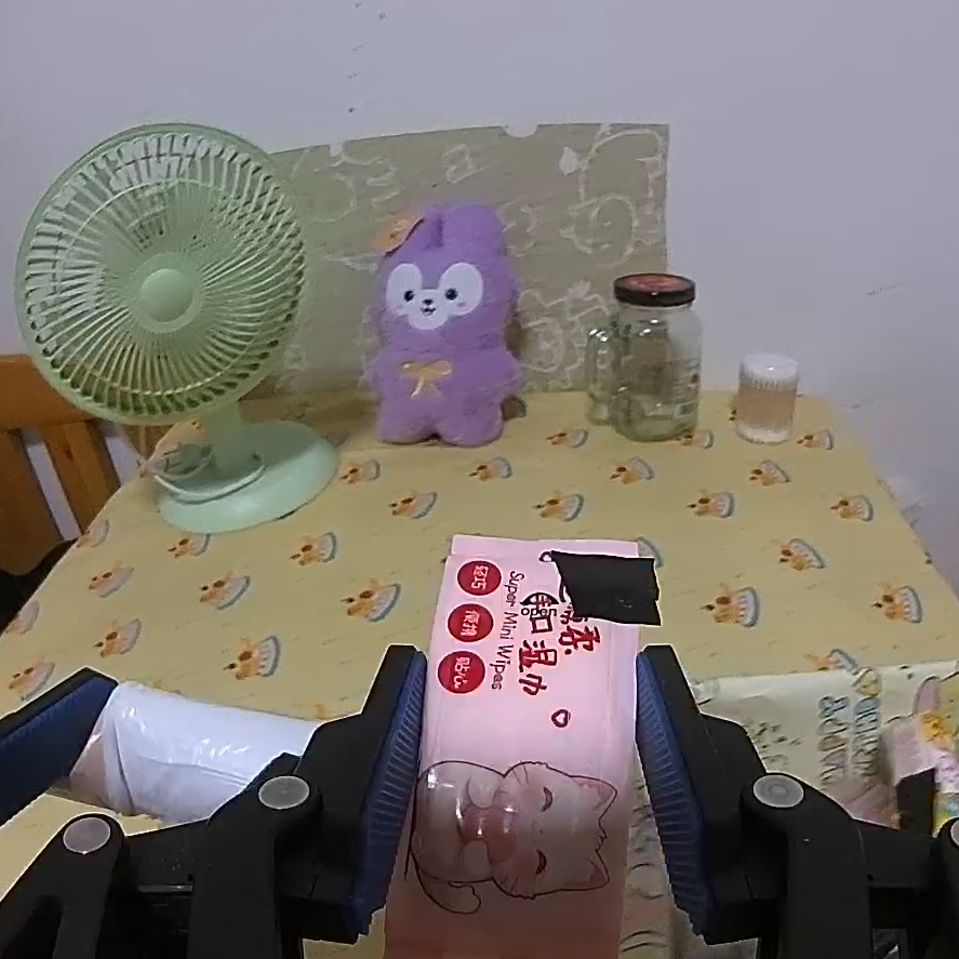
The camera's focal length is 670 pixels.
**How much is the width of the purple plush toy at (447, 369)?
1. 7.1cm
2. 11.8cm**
2. 11.8cm

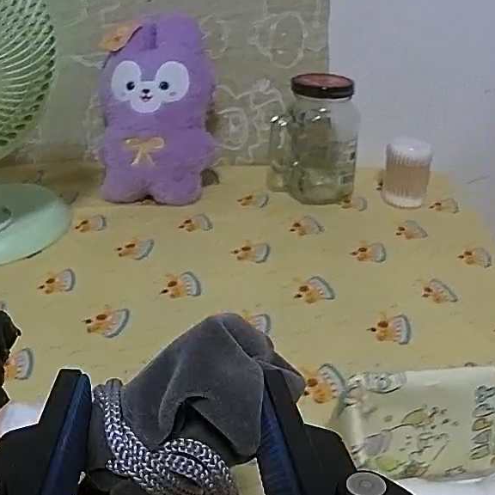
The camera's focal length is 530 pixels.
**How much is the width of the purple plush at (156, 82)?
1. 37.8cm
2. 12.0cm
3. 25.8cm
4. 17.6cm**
2. 12.0cm

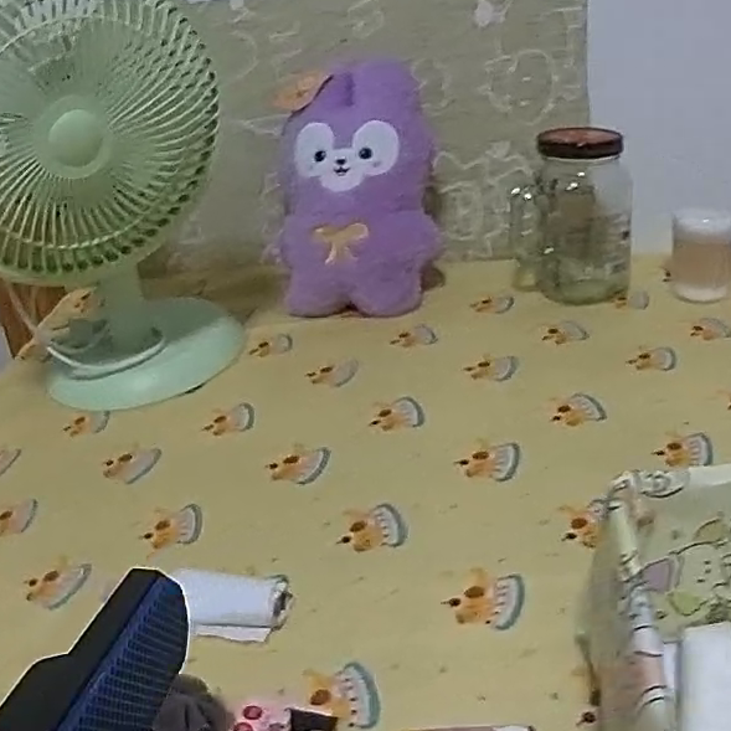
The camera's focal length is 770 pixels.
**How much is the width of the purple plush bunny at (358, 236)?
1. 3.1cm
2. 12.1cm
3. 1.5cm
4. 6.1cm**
2. 12.1cm

